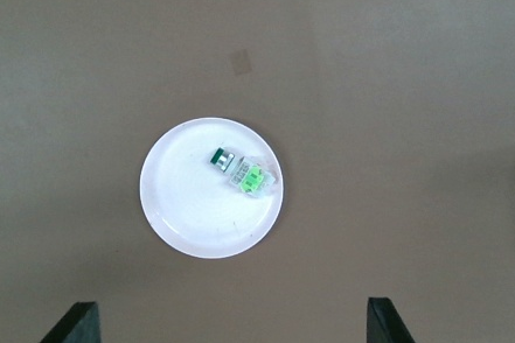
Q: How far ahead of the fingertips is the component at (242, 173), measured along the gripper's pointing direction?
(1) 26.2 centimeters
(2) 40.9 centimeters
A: (2) 40.9 centimeters
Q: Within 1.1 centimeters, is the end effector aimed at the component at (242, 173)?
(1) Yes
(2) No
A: (2) No
